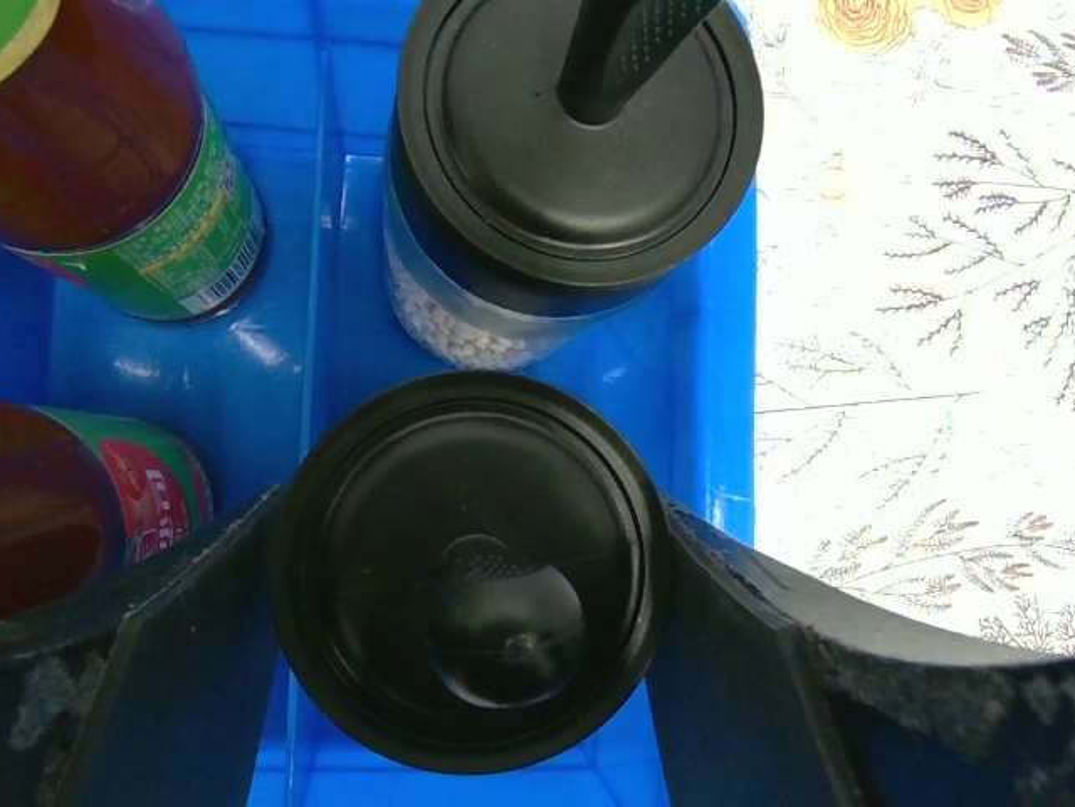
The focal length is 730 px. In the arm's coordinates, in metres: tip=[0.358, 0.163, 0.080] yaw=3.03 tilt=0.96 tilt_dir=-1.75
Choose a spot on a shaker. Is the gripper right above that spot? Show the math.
Shaker: pixel (576, 138)
Spot straight below the gripper: (458, 501)
Offset right in the picture ≈ 0.015 m
Offset up in the picture ≈ 0.058 m
Picture right, in the arm's axes = (cos(yaw), sin(yaw)) = (cos(3.03), sin(3.03)) = (-0.994, 0.111)
Picture up, in the arm's axes = (-sin(yaw), cos(yaw)) = (-0.111, -0.994)
Move = offset right * picture right + offset up * picture up = 0.015 * (-0.994, 0.111) + 0.058 * (-0.111, -0.994) = (-0.021, -0.056) m
New position = tip + move = (0.358, 0.163) + (-0.021, -0.056) = (0.337, 0.107) m
Length of the move = sqrt((-0.021)^2 + (-0.056)^2) = 0.060 m
Lined up (within 0.02 m)? 0.060 >= 0.02, so no
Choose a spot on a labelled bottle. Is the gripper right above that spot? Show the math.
Labelled bottle: pixel (27, 105)
Spot straight below the gripper: (458, 501)
Offset right in the picture ≈ -0.063 m
Offset up in the picture ≈ 0.055 m
Picture right, in the arm's axes = (cos(yaw), sin(yaw)) = (cos(3.03), sin(3.03)) = (-0.994, 0.111)
Picture up, in the arm's axes = (-sin(yaw), cos(yaw)) = (-0.111, -0.994)
Move = offset right * picture right + offset up * picture up = -0.063 * (-0.994, 0.111) + 0.055 * (-0.111, -0.994) = (0.057, -0.062) m
New position = tip + move = (0.358, 0.163) + (0.057, -0.062) = (0.415, 0.101) m
Length of the move = sqrt(0.057^2 + (-0.062)^2) = 0.084 m
Lined up (within 0.02 m)? 0.084 >= 0.02, so no
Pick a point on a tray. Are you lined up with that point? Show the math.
Tray: pixel (244, 379)
Spot straight below the gripper: (458, 501)
Offset right in the picture ≈ -0.058 m
Offset up in the picture ≈ 0.034 m
Picture right, in the arm's axes = (cos(yaw), sin(yaw)) = (cos(3.03), sin(3.03)) = (-0.994, 0.111)
Picture up, in the arm's axes = (-sin(yaw), cos(yaw)) = (-0.111, -0.994)
Move = offset right * picture right + offset up * picture up = -0.058 * (-0.994, 0.111) + 0.034 * (-0.111, -0.994) = (0.054, -0.040) m
New position = tip + move = (0.358, 0.163) + (0.054, -0.040) = (0.412, 0.123) m
Length of the move = sqrt(0.054^2 + (-0.040)^2) = 0.067 m
Lined up (within 0.02 m)? 0.067 >= 0.02, so no
